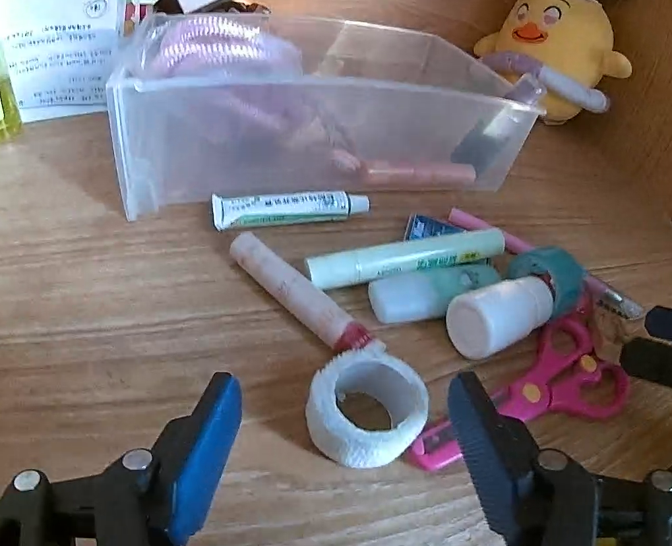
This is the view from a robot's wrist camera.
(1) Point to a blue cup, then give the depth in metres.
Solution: I can't see the blue cup here.
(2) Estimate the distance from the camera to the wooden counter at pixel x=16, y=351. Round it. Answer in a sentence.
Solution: The wooden counter at pixel x=16, y=351 sits about 0.13 meters away.
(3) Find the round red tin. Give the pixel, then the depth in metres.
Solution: I'd need a view that shows the round red tin, and this one doesn't.
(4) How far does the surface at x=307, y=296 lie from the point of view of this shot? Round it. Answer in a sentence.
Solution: It's 0.17 meters away.
